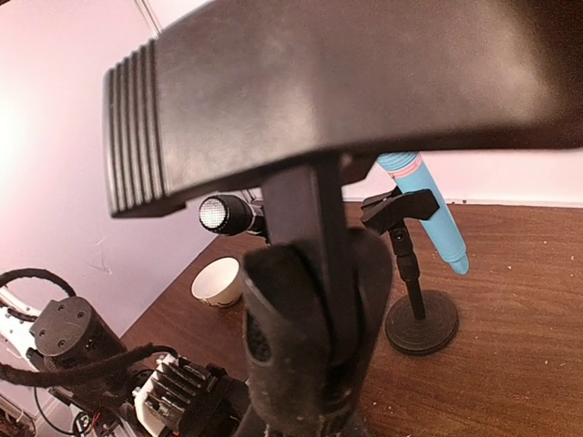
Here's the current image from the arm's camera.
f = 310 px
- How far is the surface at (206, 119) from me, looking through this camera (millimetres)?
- 47 millimetres
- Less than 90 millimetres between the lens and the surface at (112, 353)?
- No
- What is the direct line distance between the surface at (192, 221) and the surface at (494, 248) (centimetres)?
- 81.0 centimetres
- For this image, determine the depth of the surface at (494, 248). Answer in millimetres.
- 448 millimetres
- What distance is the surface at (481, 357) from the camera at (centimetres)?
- 32.1 centimetres
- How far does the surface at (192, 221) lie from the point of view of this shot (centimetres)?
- 92.3 centimetres
